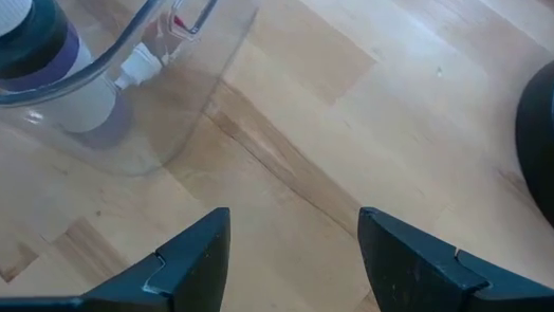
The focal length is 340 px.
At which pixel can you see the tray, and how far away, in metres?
[144, 95], 0.191 metres

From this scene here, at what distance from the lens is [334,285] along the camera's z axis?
0.550 feet

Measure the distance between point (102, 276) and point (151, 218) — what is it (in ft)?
0.114

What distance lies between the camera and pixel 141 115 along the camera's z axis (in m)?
0.187

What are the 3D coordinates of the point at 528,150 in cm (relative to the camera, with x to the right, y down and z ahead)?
(13.8, -0.3, 19.2)

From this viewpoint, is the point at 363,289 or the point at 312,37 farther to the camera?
the point at 312,37

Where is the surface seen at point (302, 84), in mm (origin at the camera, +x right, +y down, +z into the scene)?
(15, -41, 201)

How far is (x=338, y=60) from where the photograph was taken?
20.8 cm

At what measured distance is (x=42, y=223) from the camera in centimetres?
16.5

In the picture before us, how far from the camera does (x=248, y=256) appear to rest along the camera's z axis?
16.8 cm

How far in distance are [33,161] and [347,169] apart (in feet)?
0.537

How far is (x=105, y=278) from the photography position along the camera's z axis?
0.523 feet

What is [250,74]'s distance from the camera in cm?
20.1

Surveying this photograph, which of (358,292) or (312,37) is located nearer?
(358,292)

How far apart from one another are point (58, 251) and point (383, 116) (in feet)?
0.599

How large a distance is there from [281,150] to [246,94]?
0.038 meters

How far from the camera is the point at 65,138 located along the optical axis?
7.05 inches
